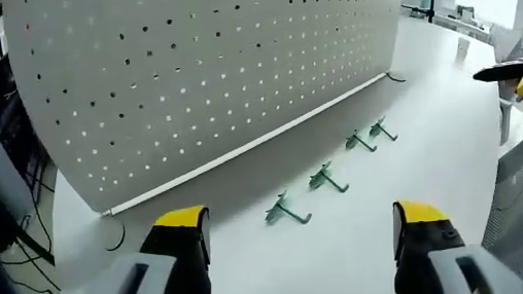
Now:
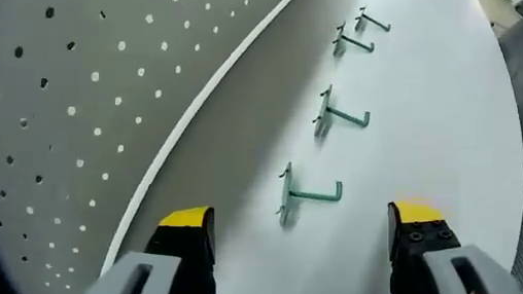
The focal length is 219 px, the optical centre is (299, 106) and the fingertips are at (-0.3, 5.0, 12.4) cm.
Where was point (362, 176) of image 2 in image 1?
[326, 217]
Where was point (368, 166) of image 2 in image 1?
[333, 213]
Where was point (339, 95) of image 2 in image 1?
[334, 170]
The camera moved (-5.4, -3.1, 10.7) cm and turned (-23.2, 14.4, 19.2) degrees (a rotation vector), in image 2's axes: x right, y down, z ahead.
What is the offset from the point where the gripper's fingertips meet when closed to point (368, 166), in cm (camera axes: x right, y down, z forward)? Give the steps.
Same point in image 1: (333, 213)
Lens distortion: too large to triangulate
Depth: about 15.9 cm
Right of the camera: about 5.3 cm
Down from the camera: about 4.6 cm
From the fingertips = (right, down, depth) - fingertips = (5.3, 4.6, 15.9) - (-0.3, 5.0, 12.4) = (5.6, -0.4, 3.5) cm
Between the fingers? no
